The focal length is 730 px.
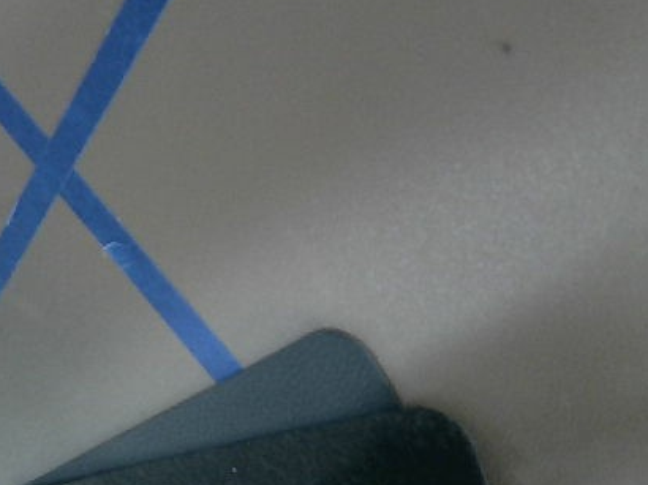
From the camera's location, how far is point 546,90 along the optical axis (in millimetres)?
133

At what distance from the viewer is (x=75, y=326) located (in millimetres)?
208

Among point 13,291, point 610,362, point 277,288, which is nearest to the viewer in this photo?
point 610,362

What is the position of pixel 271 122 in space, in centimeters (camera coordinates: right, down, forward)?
(-1.2, -2.6, 16.0)

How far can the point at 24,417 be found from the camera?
231mm

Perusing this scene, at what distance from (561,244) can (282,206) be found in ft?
0.197

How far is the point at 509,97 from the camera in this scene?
5.36 inches

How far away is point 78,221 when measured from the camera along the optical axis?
7.71 inches

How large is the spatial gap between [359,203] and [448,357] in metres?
0.038

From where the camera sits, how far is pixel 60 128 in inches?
7.48

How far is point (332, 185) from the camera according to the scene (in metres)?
0.157

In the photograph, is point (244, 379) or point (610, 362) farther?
point (244, 379)

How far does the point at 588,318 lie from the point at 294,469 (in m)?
0.079

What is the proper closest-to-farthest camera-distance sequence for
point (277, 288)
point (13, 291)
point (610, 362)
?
1. point (610, 362)
2. point (277, 288)
3. point (13, 291)

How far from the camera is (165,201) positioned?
7.08 inches

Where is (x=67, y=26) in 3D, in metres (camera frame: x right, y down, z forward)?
(-0.064, -0.054, 0.180)

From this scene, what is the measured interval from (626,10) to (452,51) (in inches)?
1.16

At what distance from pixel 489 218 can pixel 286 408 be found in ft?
0.228

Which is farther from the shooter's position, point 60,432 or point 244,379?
point 60,432

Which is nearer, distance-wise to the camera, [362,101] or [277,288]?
[362,101]

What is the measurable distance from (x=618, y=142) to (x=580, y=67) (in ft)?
0.048

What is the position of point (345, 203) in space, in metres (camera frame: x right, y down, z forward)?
(0.004, -0.008, 0.157)

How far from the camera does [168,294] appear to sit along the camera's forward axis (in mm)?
187
